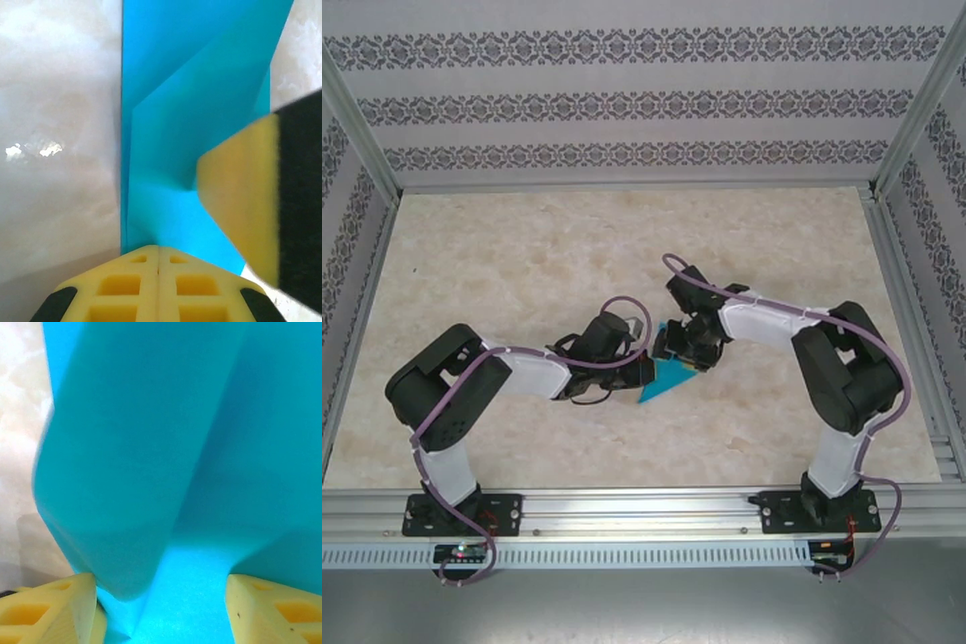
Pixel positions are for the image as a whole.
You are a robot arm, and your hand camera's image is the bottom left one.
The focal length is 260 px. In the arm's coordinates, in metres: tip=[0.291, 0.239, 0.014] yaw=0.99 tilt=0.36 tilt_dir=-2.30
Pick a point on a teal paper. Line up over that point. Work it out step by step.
Teal paper: at (167, 455)
Spot straight below the gripper: (168, 574)
Offset right in the picture ≈ 0.000 m
Offset up in the picture ≈ 0.047 m
Picture right, in the arm's axes = (cos(yaw), sin(yaw)) = (cos(0.99), sin(0.99)) = (0.549, 0.836)
Picture up, in the arm's axes = (-sin(yaw), cos(yaw)) = (-0.836, 0.549)
Move = offset right × picture right + offset up × picture up = 0.000 × (0.549, 0.836) + 0.047 × (-0.836, 0.549) = (-0.039, 0.026) m
Goal = tip + move = (0.291, 0.239) + (-0.039, 0.026) = (0.252, 0.265) m
Length of the move = √((-0.039)² + 0.026²) = 0.047 m
Lined up to begin with (within 0.02 m)? 0.047 ≥ 0.02, so no
